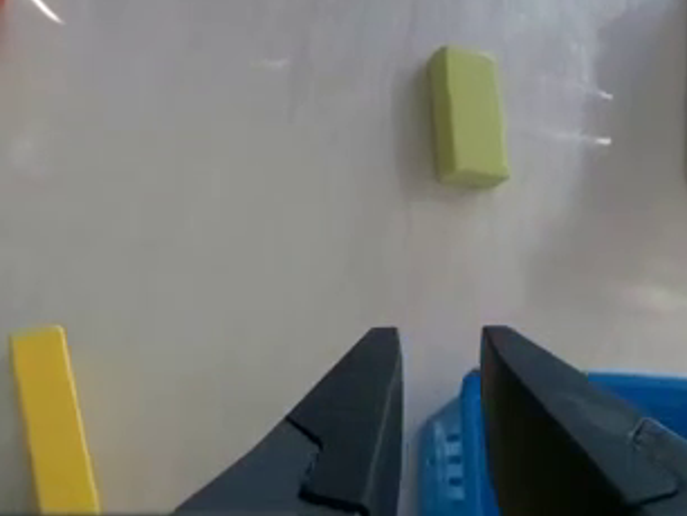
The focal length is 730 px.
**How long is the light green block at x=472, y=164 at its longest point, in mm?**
62

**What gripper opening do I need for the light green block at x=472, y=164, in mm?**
31

